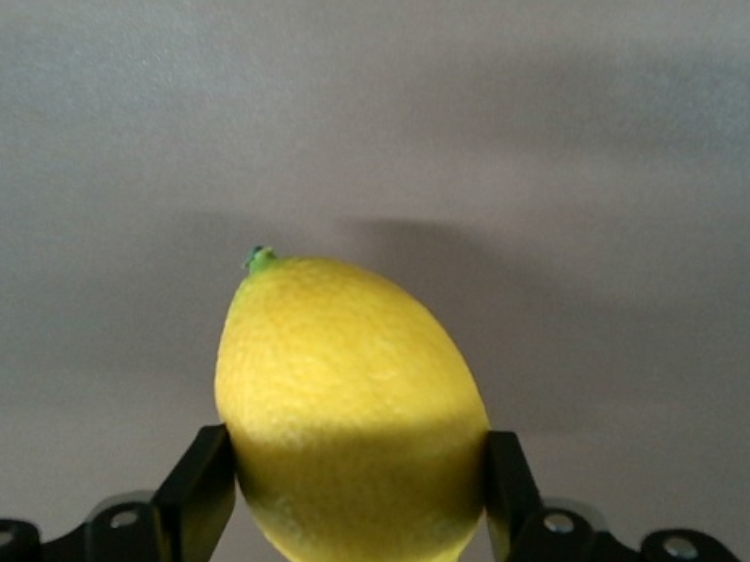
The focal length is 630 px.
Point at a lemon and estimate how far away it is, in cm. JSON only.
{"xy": [352, 408], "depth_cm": 12.6}
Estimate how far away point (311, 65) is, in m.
0.201
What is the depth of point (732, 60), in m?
0.196
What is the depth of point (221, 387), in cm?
14.3
